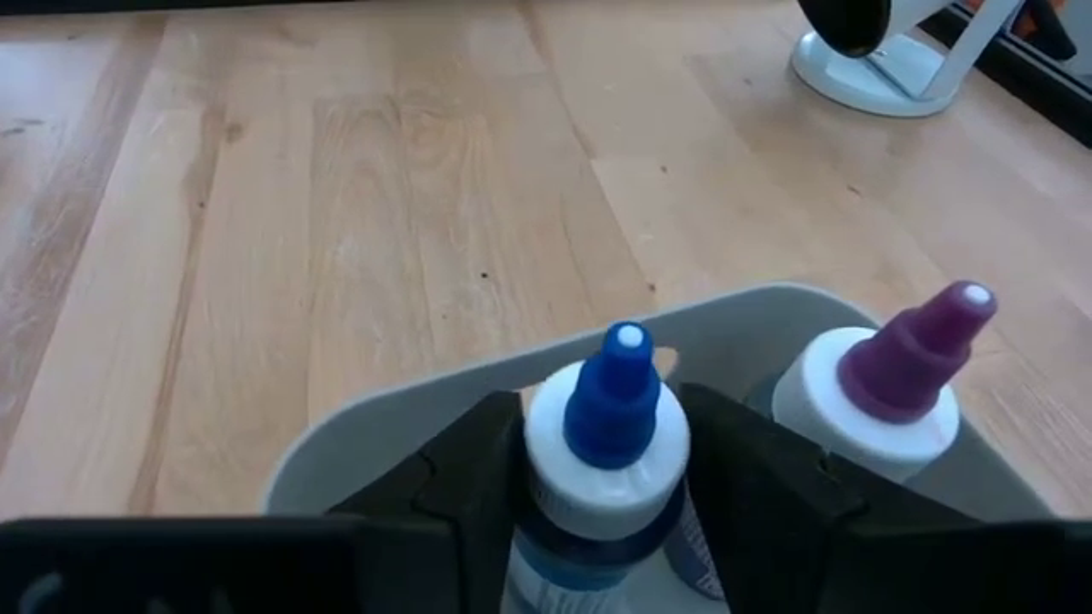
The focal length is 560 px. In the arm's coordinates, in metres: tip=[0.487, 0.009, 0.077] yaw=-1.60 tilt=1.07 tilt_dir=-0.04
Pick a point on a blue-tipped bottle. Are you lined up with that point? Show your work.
Blue-tipped bottle: at (609, 425)
Spot straight below the gripper: (576, 546)
Offset right in the picture: about -0.003 m
Offset up in the picture: about -0.017 m (measured in the arm's xy plane; from this camera angle, the point appears above the landing spot)
Picture right, in the arm's axes = (cos(yaw), sin(yaw)) = (cos(-1.60), sin(-1.60)) = (-0.029, -1.000)
Picture up, in the arm's axes = (-sin(yaw), cos(yaw)) = (1.000, -0.029)
Move = offset right * picture right + offset up * picture up = -0.003 * (-0.029, -1.000) + (-0.017) * (1.000, -0.029) = (-0.017, 0.003) m
Goal = tip + move = (0.487, 0.009) + (-0.017, 0.003) = (0.470, 0.012) m
Length of the move = sqrt((-0.017)^2 + 0.003^2) = 0.017 m
Lined up (within 0.02 m)? 0.017 < 0.02, so yes
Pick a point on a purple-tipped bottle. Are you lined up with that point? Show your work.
Purple-tipped bottle: at (896, 384)
Spot straight below the gripper: (576, 546)
Offset right in the picture: about 0.043 m
Offset up in the picture: about -0.010 m (measured in the arm's xy plane; from this camera angle, the point appears above the landing spot)
Picture right, in the arm's axes = (cos(yaw), sin(yaw)) = (cos(-1.60), sin(-1.60)) = (-0.029, -1.000)
Picture up, in the arm's axes = (-sin(yaw), cos(yaw)) = (1.000, -0.029)
Move = offset right * picture right + offset up * picture up = 0.043 * (-0.029, -1.000) + (-0.010) * (1.000, -0.029) = (-0.011, -0.043) m
Goal = tip + move = (0.487, 0.009) + (-0.011, -0.043) = (0.476, -0.034) m
Length of the move = sqrt((-0.011)^2 + (-0.043)^2) = 0.044 m
Lined up (within 0.02 m)? 0.044 >= 0.02, so no
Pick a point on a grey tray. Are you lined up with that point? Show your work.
Grey tray: at (369, 434)
Spot straight below the gripper: (576, 546)
Offset right in the picture: about -0.047 m
Offset up in the picture: about -0.003 m
Picture right, in the arm's axes = (cos(yaw), sin(yaw)) = (cos(-1.60), sin(-1.60)) = (-0.029, -1.000)
Picture up, in the arm's axes = (-sin(yaw), cos(yaw)) = (1.000, -0.029)
Move = offset right * picture right + offset up * picture up = -0.047 * (-0.029, -1.000) + (-0.003) * (1.000, -0.029) = (-0.002, 0.047) m
Goal = tip + move = (0.487, 0.009) + (-0.002, 0.047) = (0.485, 0.056) m
Length of the move = sqrt((-0.002)^2 + 0.047^2) = 0.047 m
Lined up (within 0.02 m)? 0.047 >= 0.02, so no
